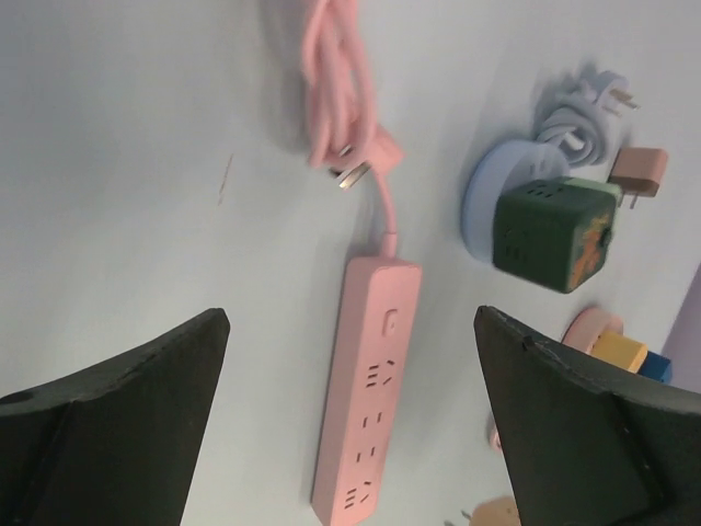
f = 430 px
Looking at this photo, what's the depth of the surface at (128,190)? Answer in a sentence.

The depth is 7.3in.

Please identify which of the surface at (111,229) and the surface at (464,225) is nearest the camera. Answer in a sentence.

It's the surface at (111,229).

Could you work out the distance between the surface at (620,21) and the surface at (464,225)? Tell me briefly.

Close to 9.6in.

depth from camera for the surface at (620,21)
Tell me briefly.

About 14.6in from the camera.

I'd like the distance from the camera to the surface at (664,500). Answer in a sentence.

That's 2.5in.

